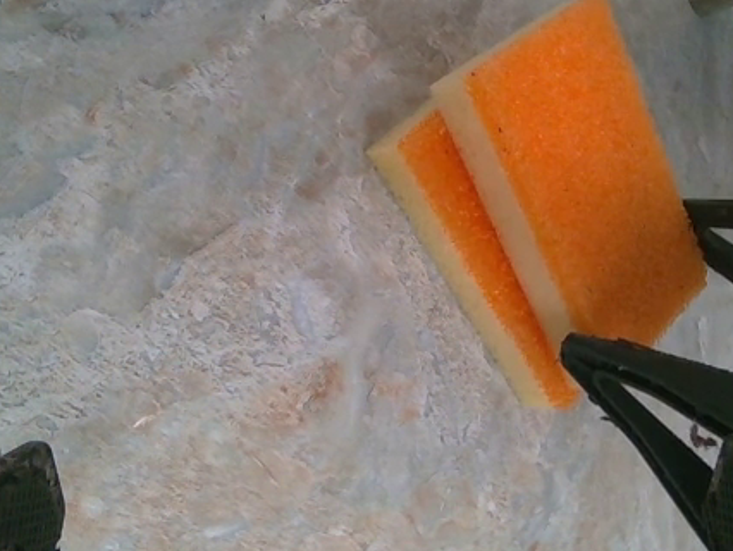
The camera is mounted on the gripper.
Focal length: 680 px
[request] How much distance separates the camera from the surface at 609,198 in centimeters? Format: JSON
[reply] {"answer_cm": 21.8}
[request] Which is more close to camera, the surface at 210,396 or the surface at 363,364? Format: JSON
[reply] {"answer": "surface at 210,396"}
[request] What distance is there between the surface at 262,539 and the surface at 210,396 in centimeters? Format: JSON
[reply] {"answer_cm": 4.5}
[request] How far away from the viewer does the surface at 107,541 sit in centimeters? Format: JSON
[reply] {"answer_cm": 17.2}
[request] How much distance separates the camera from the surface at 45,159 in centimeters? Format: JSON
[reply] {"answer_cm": 16.3}
